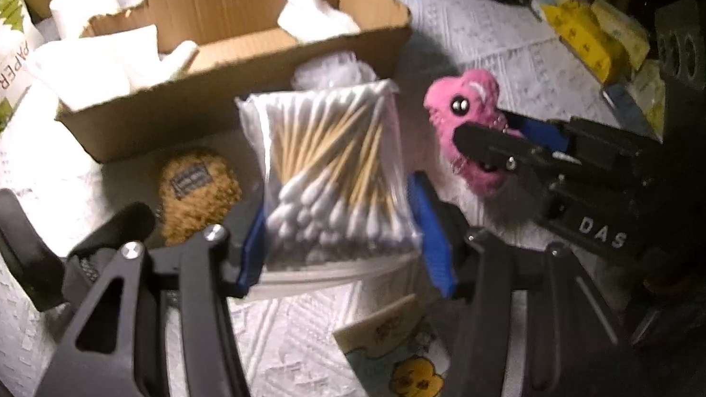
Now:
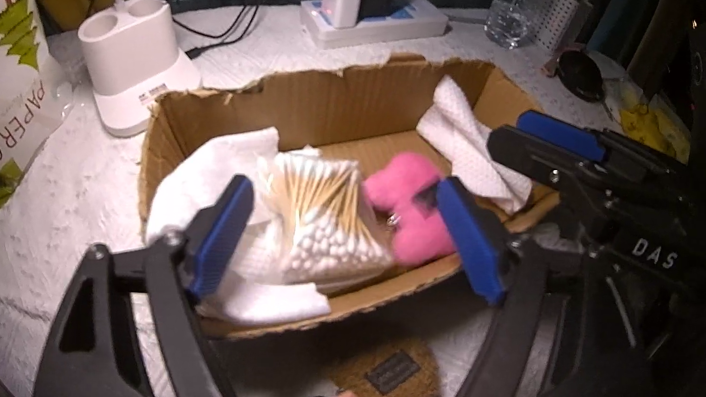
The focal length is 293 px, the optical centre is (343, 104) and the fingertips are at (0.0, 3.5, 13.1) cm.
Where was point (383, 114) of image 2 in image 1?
[243, 14]
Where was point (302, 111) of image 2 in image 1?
[178, 17]
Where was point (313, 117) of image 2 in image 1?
[187, 20]
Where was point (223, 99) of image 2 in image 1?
[125, 14]
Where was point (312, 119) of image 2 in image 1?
[186, 22]
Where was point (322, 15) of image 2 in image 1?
out of view
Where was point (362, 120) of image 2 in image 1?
[227, 20]
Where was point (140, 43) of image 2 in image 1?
[89, 1]
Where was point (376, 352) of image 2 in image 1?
[182, 161]
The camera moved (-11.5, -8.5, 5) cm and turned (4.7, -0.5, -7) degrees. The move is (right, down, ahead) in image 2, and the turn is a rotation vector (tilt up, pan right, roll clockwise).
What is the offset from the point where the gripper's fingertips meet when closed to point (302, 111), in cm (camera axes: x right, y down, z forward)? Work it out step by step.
Match in image 1: (178, 17)
Lens distortion: too large to triangulate
Depth ~ 19.0 cm
Right of the camera = (x - centre x) * depth / focal length = (302 - 343) * 19.0 / 293 = -2.7 cm
Down from the camera = (y - centre y) * depth / focal length = (111 - 104) * 19.0 / 293 = 0.5 cm
From the fingertips = (right, down, depth) - fingertips = (-2.7, 0.5, 19.0) - (0.0, 3.5, 13.1) = (-2.7, -3.0, 5.9) cm
Between the fingers? no
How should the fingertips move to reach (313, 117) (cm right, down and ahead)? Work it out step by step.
Match in image 1: (187, 20)
Lens distortion: too large to triangulate
Depth ~ 19.6 cm
Right of the camera = (x - centre x) * depth / focal length = (313 - 343) * 19.6 / 293 = -2.0 cm
Down from the camera = (y - centre y) * depth / focal length = (117 - 104) * 19.6 / 293 = 0.9 cm
From the fingertips = (right, down, depth) - fingertips = (-2.0, 0.9, 19.6) - (0.0, 3.5, 13.1) = (-2.0, -2.6, 6.5) cm
Between the fingers? no
